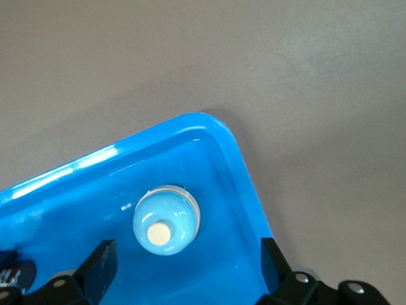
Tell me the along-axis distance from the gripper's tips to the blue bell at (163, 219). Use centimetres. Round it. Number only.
5
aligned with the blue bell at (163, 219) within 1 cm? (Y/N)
N
